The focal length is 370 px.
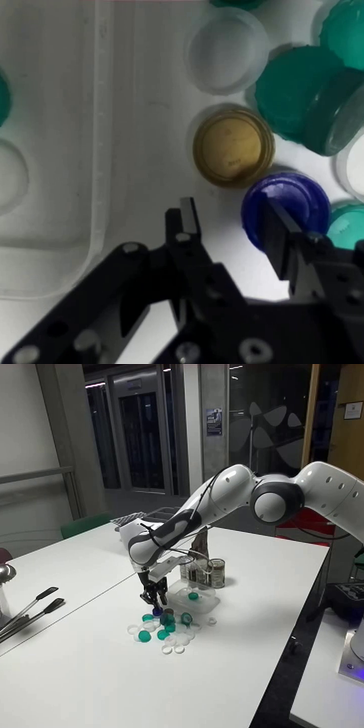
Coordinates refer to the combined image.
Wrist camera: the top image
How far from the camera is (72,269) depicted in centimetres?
19.8

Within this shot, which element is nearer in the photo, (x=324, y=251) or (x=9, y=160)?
(x=324, y=251)

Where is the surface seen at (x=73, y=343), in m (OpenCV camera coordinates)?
(-0.025, 0.037, 0.084)

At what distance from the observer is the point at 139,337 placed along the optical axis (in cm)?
20.9

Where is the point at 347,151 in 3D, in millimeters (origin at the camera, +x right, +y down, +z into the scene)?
(82, -15, 187)

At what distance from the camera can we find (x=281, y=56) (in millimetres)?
176

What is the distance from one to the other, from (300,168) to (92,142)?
0.110m

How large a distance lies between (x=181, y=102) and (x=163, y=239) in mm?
74

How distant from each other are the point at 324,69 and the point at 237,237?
0.305 feet

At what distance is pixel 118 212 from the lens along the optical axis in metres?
0.201

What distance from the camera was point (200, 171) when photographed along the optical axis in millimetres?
193

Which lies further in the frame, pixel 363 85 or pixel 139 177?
pixel 139 177

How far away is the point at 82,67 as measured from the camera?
0.626ft

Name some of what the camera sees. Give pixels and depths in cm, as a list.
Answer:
- dark-blue bottle cap [307,202]: 18.9 cm

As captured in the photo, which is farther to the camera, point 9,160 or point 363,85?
point 9,160

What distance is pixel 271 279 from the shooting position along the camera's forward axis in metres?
0.203

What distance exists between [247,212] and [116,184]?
7.1cm

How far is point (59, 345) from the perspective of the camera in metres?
0.082
